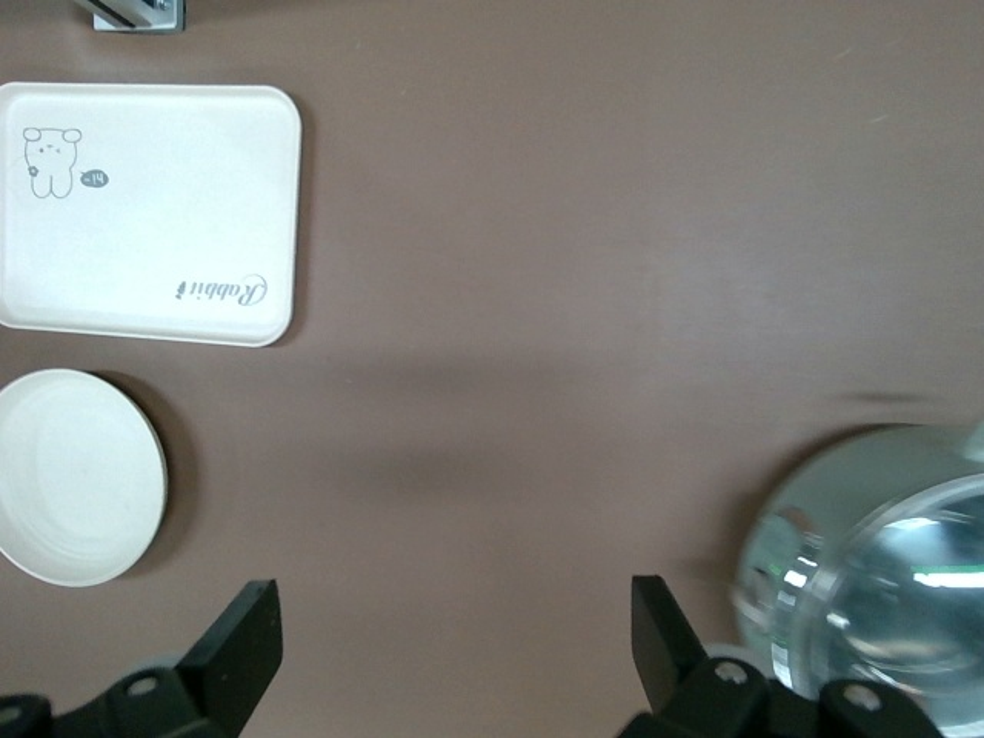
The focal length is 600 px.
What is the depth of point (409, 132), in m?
0.489
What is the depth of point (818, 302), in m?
0.450
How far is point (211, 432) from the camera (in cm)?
53.5
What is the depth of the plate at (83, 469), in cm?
56.1
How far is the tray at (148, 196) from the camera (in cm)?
52.6
